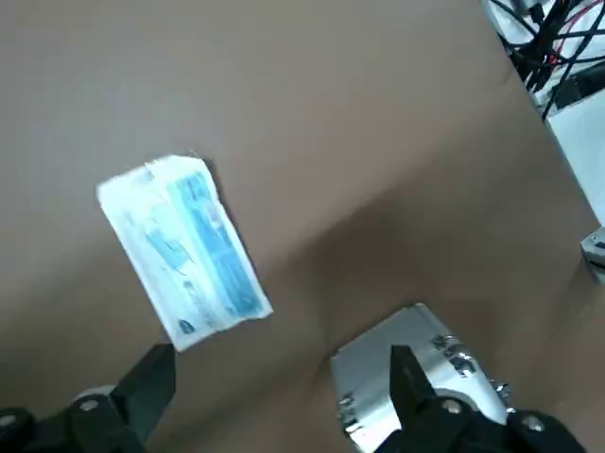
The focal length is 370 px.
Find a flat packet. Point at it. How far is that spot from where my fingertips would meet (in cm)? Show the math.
Where the fingertips would meet: pixel (284, 350), depth ≈ 15.6 cm
Flat packet: pixel (186, 247), depth ≈ 47.6 cm
Ahead = object depth - fingertip depth = 47.6 - 15.6 = 32.0 cm
Right of the fingertips ≈ -14.4 cm
Down from the fingertips ≈ -3.0 cm
Total distance = √(ahead² + right² + down²) = √(32.0² + (-14.4)² + (-3.0)²) = 35.2 cm
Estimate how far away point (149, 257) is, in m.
0.478
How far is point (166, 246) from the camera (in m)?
0.474
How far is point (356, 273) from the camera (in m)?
0.510
